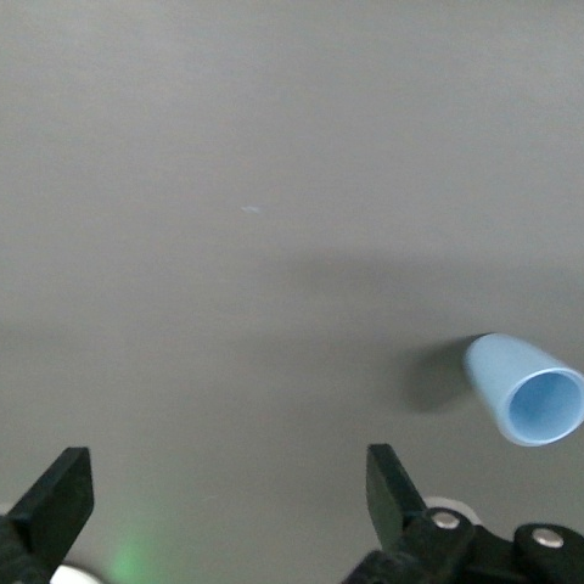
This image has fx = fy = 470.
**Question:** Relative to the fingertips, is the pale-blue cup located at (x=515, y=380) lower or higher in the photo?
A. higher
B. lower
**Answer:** A

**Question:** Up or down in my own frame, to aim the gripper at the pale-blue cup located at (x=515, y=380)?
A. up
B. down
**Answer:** B

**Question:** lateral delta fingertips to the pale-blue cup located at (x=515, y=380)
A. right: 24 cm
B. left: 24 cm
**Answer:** A

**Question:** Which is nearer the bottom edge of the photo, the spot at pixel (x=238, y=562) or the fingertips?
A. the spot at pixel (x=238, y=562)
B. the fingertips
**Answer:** A

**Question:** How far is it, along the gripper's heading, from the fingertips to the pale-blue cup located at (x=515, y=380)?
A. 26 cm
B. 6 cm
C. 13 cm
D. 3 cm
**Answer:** A

